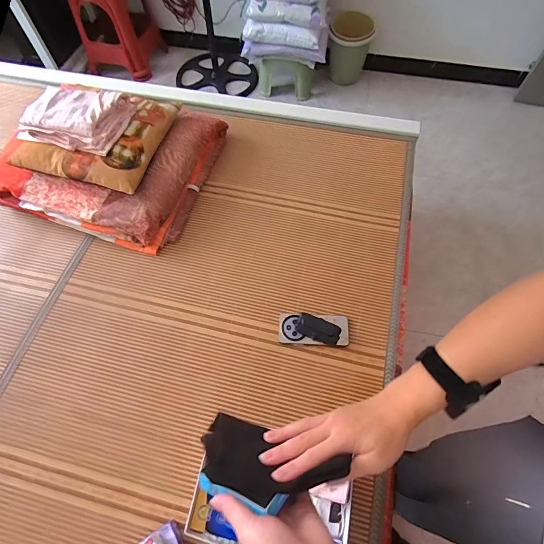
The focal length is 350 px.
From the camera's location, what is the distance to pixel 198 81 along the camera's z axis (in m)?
2.449

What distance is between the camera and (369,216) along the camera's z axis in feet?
3.489

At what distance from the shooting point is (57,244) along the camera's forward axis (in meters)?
1.034

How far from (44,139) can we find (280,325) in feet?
2.778

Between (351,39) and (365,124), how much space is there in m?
1.247

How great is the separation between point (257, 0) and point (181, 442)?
2206 mm

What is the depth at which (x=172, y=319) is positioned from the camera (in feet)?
2.959

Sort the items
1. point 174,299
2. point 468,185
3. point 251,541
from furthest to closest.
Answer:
1. point 468,185
2. point 174,299
3. point 251,541

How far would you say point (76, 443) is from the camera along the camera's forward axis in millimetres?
776

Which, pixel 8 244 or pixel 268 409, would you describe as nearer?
pixel 268 409

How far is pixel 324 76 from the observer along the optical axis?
243.7 centimetres

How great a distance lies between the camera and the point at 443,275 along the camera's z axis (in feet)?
4.702

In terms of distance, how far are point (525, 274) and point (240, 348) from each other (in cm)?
121.2

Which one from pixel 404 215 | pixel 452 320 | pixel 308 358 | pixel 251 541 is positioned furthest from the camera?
pixel 452 320

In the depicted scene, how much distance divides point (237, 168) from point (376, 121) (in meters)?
0.521

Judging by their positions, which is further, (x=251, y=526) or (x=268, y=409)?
(x=268, y=409)

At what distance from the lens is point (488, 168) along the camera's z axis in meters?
1.680

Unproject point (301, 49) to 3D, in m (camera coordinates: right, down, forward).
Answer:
(0.164, -1.252, 1.944)

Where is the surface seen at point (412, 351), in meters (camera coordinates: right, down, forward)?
(0.510, 0.289, 1.251)

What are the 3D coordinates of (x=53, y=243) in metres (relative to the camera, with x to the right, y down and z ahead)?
(-0.657, -0.085, 1.037)

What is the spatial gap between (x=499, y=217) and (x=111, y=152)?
1556mm

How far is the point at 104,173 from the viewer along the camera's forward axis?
0.937 meters

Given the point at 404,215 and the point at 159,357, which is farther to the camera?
the point at 404,215
